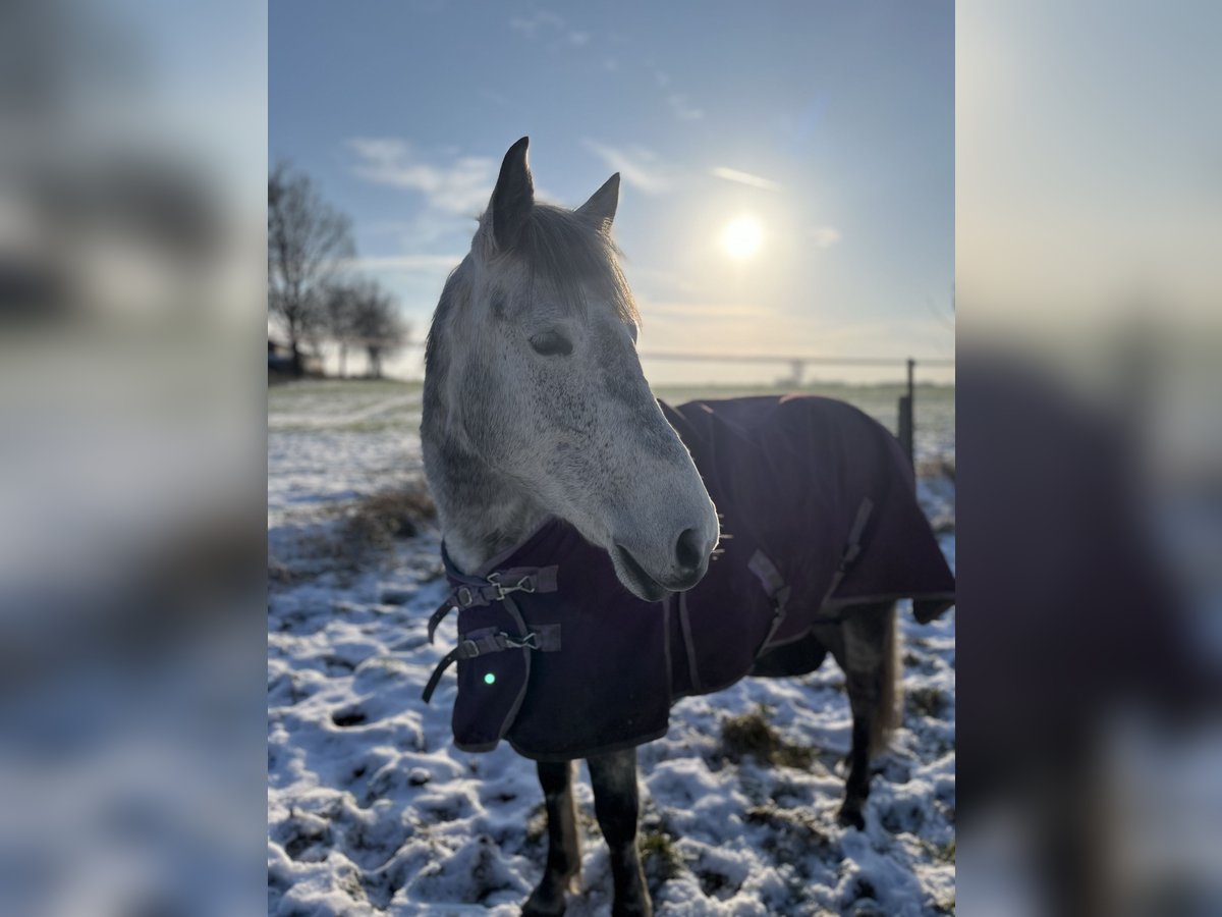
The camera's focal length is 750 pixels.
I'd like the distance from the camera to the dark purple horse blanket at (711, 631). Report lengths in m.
1.63
